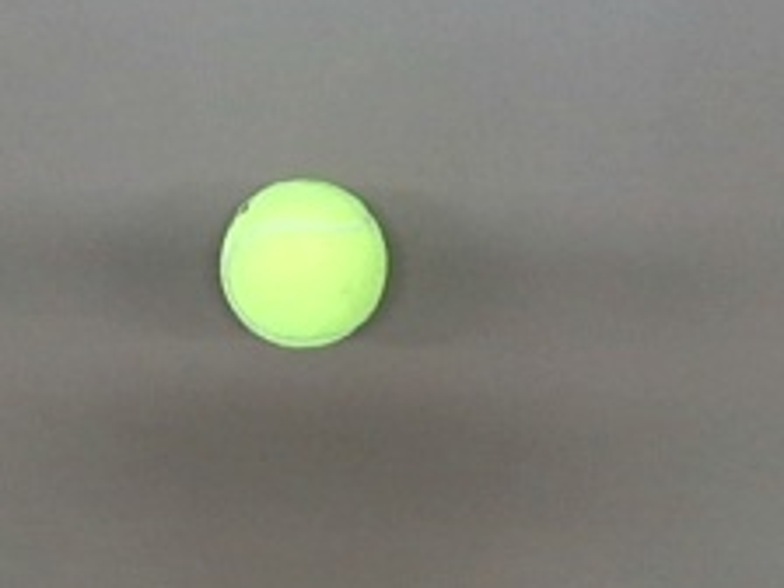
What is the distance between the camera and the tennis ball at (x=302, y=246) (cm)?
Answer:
about 44.8 cm
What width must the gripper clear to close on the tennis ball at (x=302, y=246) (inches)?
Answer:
about 2.2 in
